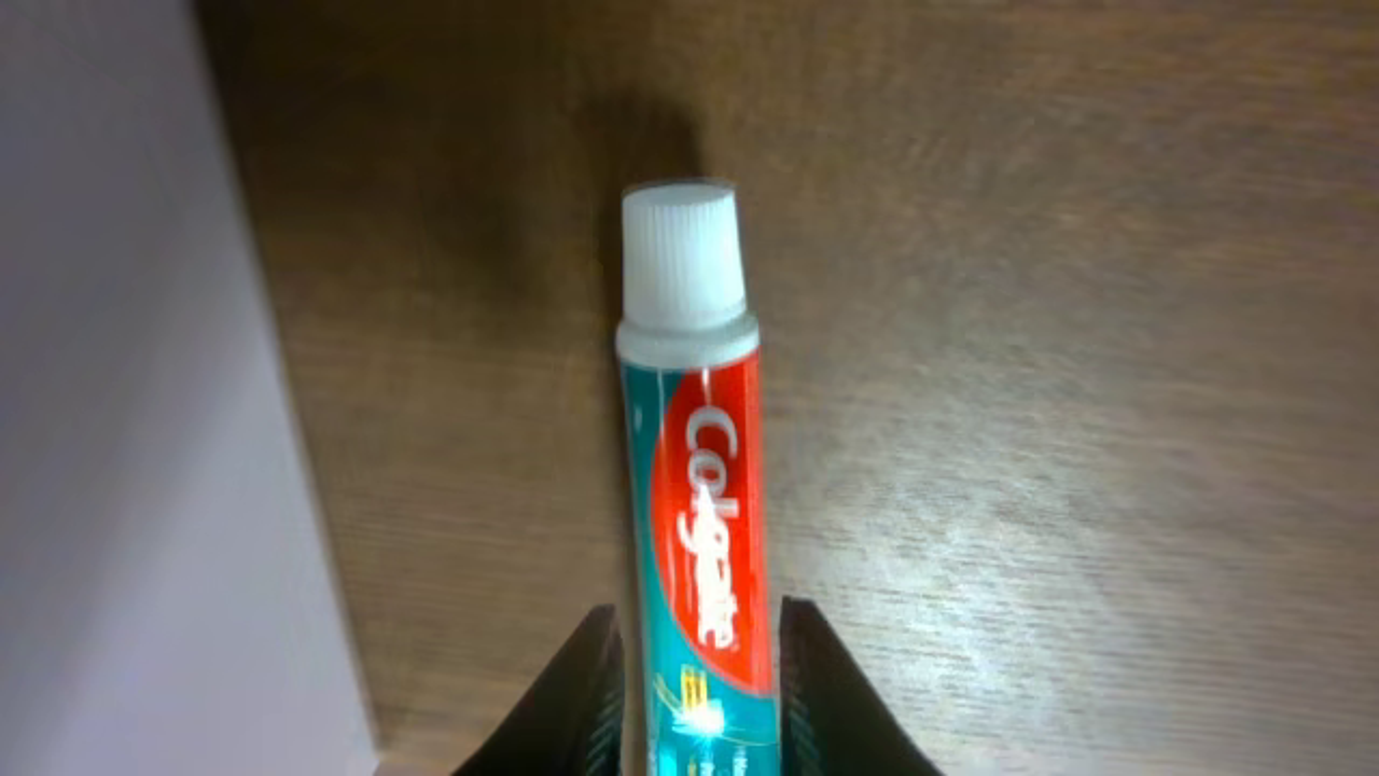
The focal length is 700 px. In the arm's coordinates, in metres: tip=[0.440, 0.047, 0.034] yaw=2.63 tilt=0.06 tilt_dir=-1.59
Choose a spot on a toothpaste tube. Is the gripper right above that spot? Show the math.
Toothpaste tube: pixel (686, 333)
Going straight down, the gripper lands at: (683, 601)
Gap right in the picture ≈ 0.000 m
Gap up in the picture ≈ 0.038 m
Picture right, in the arm's axes = (cos(yaw), sin(yaw)) = (cos(2.63), sin(2.63)) = (-0.872, 0.490)
Picture up, in the arm's axes = (-sin(yaw), cos(yaw)) = (-0.490, -0.872)
Move = gap right × picture right + gap up × picture up = 0.000 × (-0.872, 0.490) + 0.038 × (-0.490, -0.872) = (-0.019, -0.033) m
Target = tip + move = (0.440, 0.047) + (-0.019, -0.033) = (0.421, 0.014) m
Length of the move = √((-0.019)² + (-0.033)²) = 0.038 m
Lined up (within 0.02 m)? 0.038 ≥ 0.02, so no
